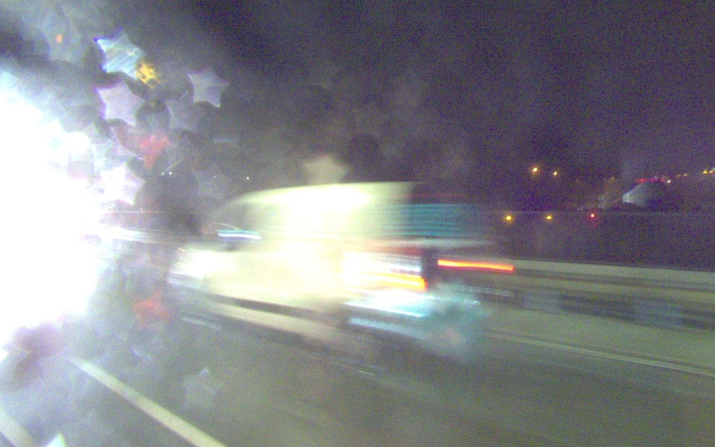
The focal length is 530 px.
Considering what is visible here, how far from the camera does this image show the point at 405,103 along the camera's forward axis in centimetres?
443

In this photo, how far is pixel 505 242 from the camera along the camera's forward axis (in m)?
4.43

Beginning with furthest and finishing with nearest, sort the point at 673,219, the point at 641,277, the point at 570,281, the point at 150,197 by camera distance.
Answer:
the point at 150,197, the point at 673,219, the point at 570,281, the point at 641,277

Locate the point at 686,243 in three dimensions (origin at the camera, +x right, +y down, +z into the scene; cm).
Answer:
(488, 28, 780)

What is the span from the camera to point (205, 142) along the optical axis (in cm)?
7004

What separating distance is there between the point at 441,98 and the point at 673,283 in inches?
125

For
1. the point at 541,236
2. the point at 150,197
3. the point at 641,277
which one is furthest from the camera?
the point at 150,197

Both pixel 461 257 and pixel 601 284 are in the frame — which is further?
pixel 601 284

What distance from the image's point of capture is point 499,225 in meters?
4.38

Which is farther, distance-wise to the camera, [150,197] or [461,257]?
[150,197]

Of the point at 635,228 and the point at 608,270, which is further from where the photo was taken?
the point at 635,228

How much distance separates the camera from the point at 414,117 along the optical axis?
14.0 feet

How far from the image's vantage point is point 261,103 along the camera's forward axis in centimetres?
7802

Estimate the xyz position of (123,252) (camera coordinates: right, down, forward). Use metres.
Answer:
(-7.71, 0.91, 17.55)

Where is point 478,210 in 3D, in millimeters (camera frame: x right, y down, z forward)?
(975, -103, 4229)

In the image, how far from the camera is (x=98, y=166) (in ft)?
189

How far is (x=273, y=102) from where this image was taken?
77.7 metres

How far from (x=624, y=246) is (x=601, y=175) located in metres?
50.7

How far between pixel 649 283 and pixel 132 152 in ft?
209

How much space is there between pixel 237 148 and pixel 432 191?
238 ft

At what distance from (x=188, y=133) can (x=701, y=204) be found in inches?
2751

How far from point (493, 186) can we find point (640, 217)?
17.0ft

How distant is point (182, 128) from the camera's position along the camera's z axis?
249ft
